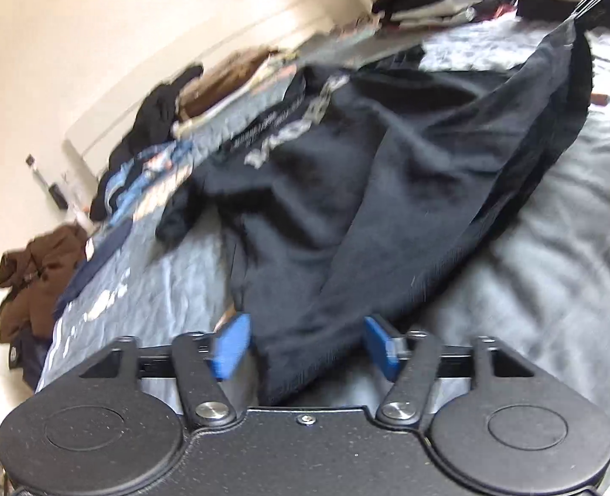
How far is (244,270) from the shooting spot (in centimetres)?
29.8

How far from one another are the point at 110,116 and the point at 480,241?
193.4 centimetres

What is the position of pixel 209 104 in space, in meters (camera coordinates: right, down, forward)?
(-0.432, -0.651, 1.295)

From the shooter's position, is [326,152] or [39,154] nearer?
[326,152]

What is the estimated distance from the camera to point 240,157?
1.883 feet

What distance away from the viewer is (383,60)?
0.56 meters

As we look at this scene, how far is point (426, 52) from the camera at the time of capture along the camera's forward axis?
0.54 m

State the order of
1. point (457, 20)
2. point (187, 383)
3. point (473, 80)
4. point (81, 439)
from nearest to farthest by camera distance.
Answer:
point (81, 439) → point (187, 383) → point (473, 80) → point (457, 20)

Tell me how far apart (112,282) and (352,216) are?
467 mm

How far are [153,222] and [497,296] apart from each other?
639 millimetres

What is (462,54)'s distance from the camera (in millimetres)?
459

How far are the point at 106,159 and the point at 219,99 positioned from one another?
0.83 meters

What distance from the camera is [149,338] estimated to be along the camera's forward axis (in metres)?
0.32

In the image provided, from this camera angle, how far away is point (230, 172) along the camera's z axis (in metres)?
0.50

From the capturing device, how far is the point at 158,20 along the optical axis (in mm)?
1361

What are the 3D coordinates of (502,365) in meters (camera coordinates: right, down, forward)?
(0.060, 0.036, 0.078)

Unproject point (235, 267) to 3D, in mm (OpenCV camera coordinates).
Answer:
(-69, 19, 309)

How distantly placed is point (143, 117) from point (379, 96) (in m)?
1.21

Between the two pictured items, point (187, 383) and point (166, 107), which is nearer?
point (187, 383)

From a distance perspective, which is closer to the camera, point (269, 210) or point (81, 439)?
point (81, 439)

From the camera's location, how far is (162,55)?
143.7cm

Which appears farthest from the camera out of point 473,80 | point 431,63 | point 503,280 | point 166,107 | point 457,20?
point 166,107

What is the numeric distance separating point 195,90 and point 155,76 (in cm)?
49.2
